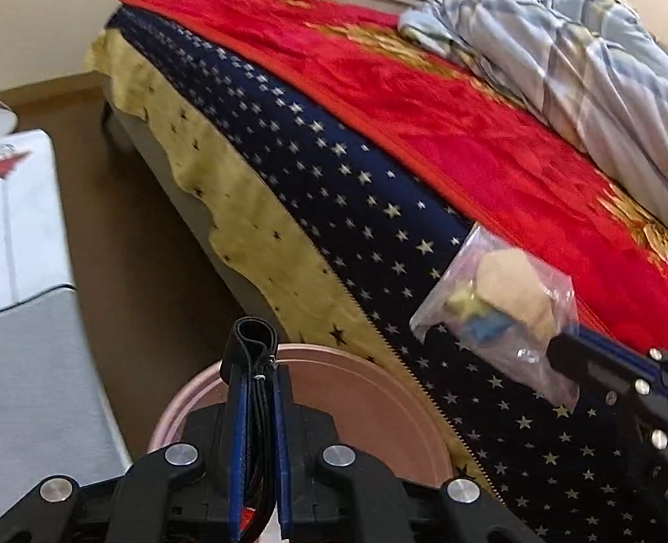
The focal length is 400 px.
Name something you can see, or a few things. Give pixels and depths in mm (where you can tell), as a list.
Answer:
- pink bin (173, 416)
- starred navy cover (327, 163): 358 mm
- folded black strap (255, 337)
- striped duvet (622, 65)

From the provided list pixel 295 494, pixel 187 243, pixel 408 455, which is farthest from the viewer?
pixel 187 243

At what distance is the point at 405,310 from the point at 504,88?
22.55 inches

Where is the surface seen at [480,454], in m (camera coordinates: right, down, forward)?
(0.130, 0.151, 0.301)

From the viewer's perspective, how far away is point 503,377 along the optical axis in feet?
0.913

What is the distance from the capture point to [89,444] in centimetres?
20.7

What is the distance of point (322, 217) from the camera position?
37.7cm

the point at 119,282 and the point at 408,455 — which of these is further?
the point at 119,282

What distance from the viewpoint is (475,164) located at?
346mm

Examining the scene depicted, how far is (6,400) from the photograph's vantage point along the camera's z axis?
7.96 inches

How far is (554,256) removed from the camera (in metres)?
0.279

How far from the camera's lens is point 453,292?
16.9 cm

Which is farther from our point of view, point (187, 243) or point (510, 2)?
point (187, 243)

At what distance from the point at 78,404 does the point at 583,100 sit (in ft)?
2.500

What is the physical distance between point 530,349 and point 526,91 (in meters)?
0.633

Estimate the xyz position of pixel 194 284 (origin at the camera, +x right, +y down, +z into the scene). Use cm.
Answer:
(-28.8, 2.8, 80.1)

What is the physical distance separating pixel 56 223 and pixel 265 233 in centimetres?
23.1

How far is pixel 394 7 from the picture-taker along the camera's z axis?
75.30 inches
